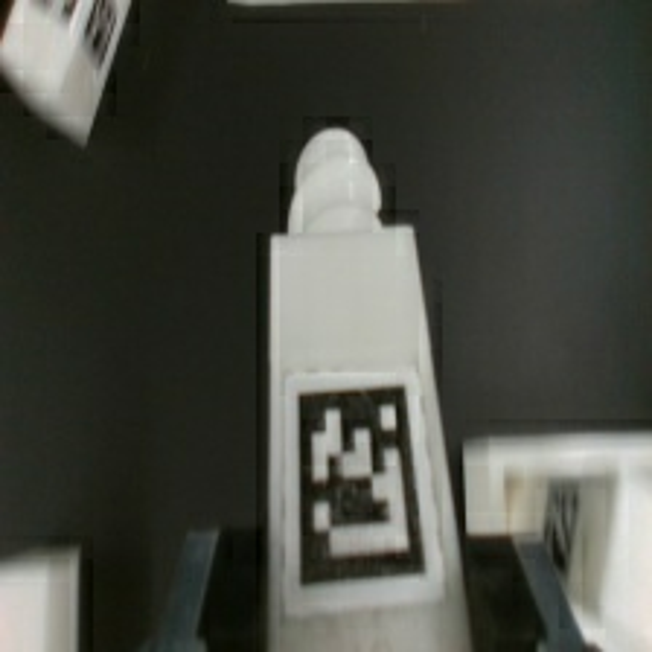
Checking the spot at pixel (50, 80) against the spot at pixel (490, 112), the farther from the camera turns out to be the spot at pixel (490, 112).
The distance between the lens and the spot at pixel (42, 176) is 22.8 cm.
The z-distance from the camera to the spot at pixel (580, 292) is 24.3 cm.
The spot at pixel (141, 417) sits 21.8 cm from the camera.
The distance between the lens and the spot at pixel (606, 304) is 24.3 cm.
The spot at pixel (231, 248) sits 23.1 cm from the camera.
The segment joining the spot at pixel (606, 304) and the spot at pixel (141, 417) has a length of 23.8 cm.
